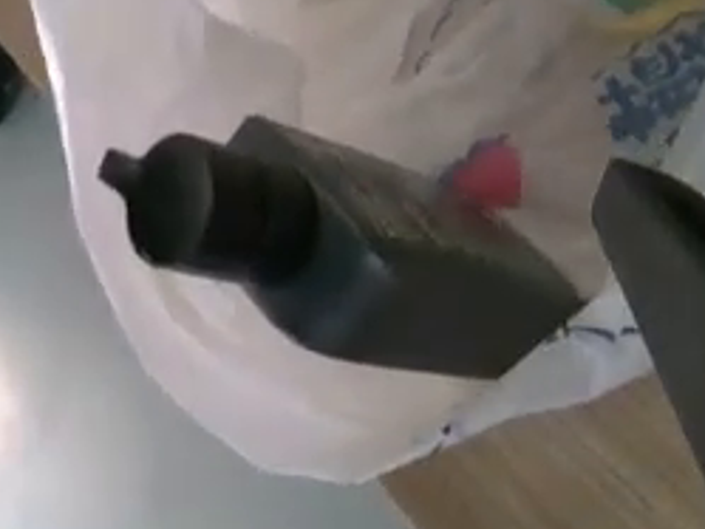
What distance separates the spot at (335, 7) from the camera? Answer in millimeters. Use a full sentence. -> Seen from the camera, the spot at (335, 7) lies at a depth of 327 mm.
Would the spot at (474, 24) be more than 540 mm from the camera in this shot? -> Nope
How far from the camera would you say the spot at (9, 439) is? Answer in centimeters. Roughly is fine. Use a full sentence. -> The spot at (9, 439) is at a depth of 169 cm.
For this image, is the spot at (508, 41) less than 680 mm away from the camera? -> Yep
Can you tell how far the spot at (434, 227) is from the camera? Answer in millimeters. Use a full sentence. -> The camera is separated from the spot at (434, 227) by 242 mm.
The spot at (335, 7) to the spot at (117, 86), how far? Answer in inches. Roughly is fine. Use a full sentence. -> Between the spot at (335, 7) and the spot at (117, 86), the distance is 4 in.
